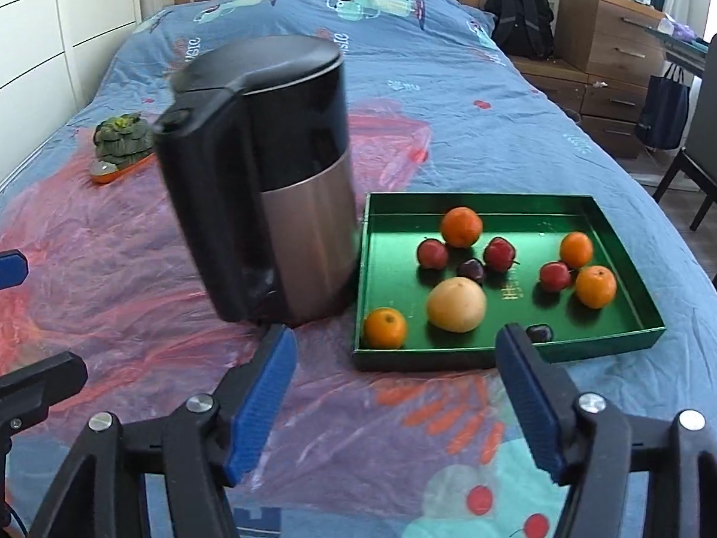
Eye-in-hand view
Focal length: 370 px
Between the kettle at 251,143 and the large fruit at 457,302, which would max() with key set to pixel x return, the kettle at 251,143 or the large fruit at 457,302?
the large fruit

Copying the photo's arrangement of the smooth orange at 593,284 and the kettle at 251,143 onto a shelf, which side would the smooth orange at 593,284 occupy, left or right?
right

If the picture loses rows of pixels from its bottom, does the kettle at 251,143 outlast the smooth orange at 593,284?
yes

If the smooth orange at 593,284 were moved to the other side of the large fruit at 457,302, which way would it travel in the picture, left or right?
left

